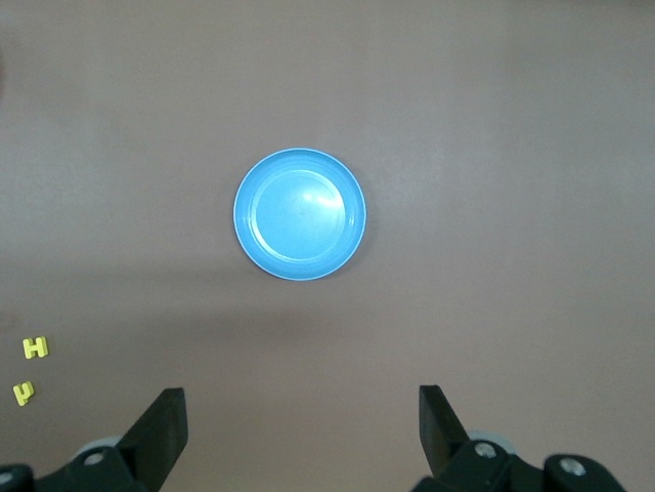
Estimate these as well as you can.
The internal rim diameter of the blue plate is 18.5 centimetres.
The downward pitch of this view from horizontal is 87°.
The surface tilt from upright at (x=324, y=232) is 88°.
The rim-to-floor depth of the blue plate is 1.8 centimetres.
